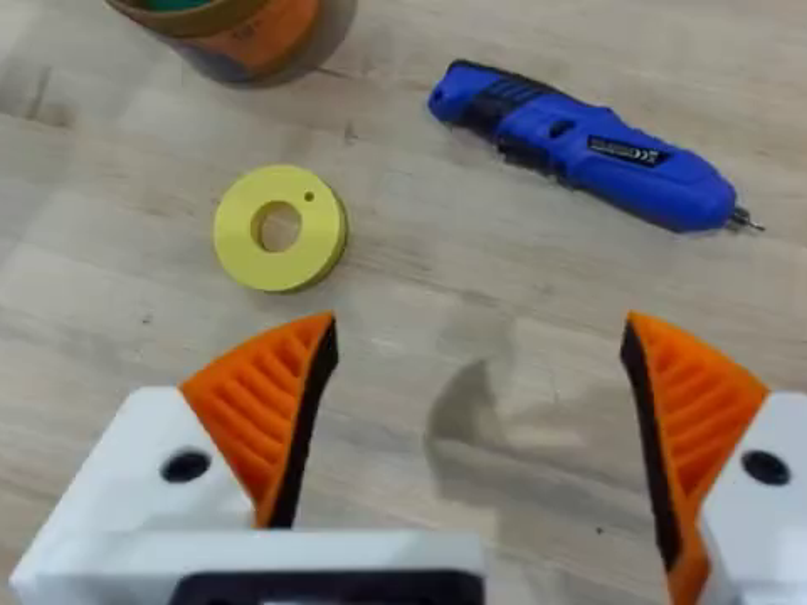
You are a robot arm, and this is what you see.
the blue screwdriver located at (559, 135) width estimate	0.051 meters
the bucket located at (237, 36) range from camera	0.396 meters
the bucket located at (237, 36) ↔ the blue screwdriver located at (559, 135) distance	0.217 meters
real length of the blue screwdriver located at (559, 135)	0.228 meters
